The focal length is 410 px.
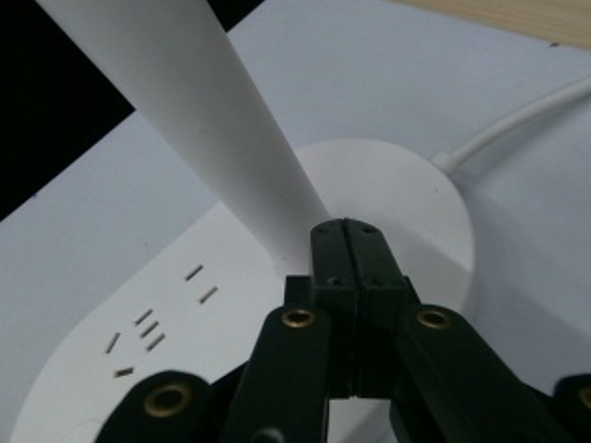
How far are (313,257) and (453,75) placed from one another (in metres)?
0.160

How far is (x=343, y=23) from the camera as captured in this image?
26.0 centimetres

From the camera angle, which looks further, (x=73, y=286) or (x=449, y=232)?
(x=73, y=286)

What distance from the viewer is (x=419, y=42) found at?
223mm

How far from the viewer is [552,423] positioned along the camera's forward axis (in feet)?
0.153

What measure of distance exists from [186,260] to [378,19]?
0.627 ft

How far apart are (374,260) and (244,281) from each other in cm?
7.1

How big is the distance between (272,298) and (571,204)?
112mm

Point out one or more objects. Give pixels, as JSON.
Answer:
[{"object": "white power cord", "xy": [560, 101]}]

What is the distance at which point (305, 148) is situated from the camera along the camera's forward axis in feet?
0.546

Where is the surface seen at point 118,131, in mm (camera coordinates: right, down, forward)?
(-128, -65, 295)

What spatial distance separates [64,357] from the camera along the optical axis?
155 millimetres

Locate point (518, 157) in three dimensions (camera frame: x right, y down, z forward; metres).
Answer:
(0.090, -0.026, 0.162)

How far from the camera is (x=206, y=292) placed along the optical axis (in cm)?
14.6

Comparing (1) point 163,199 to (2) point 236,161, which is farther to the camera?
(1) point 163,199

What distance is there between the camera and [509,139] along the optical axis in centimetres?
16.8

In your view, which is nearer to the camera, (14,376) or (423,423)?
(423,423)

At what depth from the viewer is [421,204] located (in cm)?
13.3
